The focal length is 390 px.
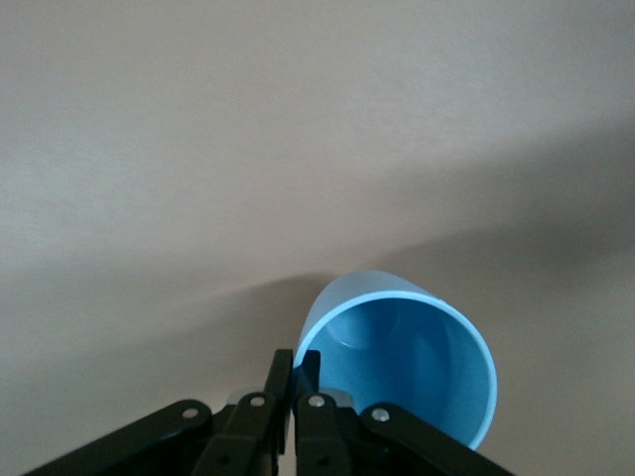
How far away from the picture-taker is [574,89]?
0.280m

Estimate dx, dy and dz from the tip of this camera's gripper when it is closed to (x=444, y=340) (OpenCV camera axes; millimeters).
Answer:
(69, -16, 18)

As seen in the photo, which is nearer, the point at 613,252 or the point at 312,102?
the point at 312,102

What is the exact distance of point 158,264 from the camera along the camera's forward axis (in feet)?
0.894

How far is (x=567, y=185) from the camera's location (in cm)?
29.2

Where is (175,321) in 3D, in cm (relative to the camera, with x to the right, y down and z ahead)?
(-10.6, 5.8, 28.0)

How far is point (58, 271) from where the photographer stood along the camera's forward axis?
26.7 centimetres

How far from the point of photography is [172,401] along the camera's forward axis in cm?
28.9

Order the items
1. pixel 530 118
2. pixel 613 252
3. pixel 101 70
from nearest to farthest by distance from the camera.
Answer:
pixel 101 70
pixel 530 118
pixel 613 252

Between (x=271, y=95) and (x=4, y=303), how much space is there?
23.6 centimetres

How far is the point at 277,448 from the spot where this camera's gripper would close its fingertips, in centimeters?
3.7

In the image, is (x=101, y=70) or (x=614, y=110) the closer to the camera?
(x=101, y=70)

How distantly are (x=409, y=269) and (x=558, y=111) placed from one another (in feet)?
0.525

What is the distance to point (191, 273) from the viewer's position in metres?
0.276

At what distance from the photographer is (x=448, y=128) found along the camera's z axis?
0.906 ft

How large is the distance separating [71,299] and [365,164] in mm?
230

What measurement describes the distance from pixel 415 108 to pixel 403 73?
2.5 cm

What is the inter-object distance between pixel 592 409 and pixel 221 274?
1.080 feet

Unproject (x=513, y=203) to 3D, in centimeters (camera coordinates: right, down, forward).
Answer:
(14.6, -2.9, 29.0)

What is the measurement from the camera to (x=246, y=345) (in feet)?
0.945

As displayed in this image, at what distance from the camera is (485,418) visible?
0.461 feet

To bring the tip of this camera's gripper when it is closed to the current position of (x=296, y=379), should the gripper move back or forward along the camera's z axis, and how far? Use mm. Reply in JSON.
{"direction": "back", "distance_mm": 22}

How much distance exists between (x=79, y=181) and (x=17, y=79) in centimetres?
7.2

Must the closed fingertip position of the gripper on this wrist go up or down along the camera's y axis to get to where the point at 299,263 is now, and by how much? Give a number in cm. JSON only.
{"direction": "up", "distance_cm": 4.7}

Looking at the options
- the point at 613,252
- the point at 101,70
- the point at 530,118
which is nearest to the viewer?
the point at 101,70

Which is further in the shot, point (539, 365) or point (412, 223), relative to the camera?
point (539, 365)

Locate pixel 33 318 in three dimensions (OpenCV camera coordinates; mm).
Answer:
(-204, 54, 271)
